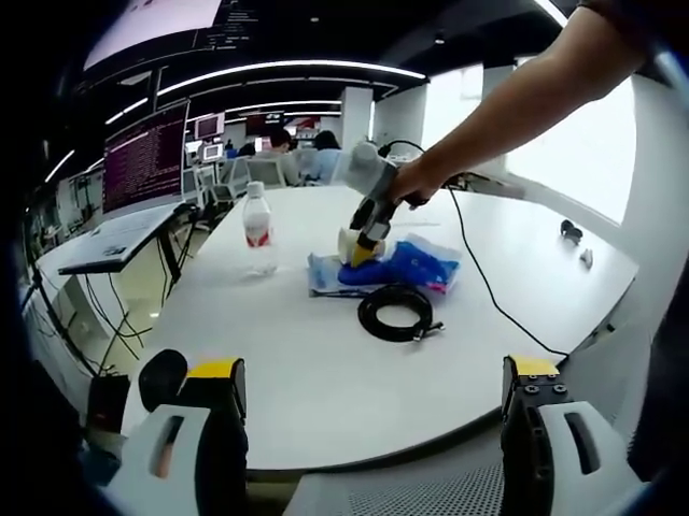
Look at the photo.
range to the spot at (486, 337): 1 foot
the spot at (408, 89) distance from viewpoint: 14 feet
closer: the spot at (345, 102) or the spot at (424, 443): The spot at (424, 443)
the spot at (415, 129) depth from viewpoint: 14 feet
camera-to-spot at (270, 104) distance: 15 feet
